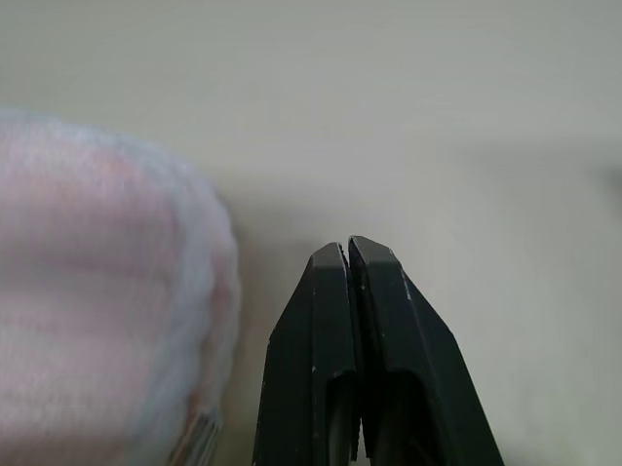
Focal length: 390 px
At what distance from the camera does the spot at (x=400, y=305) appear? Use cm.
6.7 centimeters.
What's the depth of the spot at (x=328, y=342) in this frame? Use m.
0.062 meters.
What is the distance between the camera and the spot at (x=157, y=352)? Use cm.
7.6 centimeters.
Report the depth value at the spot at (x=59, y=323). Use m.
0.074 meters.
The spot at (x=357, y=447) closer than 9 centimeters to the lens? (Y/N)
Y.
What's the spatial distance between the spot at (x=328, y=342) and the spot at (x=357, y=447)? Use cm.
2.5 centimeters.
